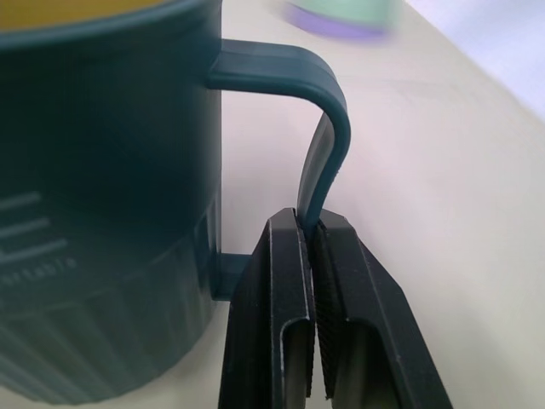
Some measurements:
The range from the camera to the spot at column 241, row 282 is 0.07 m.
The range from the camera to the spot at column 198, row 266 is 0.09 m.
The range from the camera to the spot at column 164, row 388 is 0.10 m.
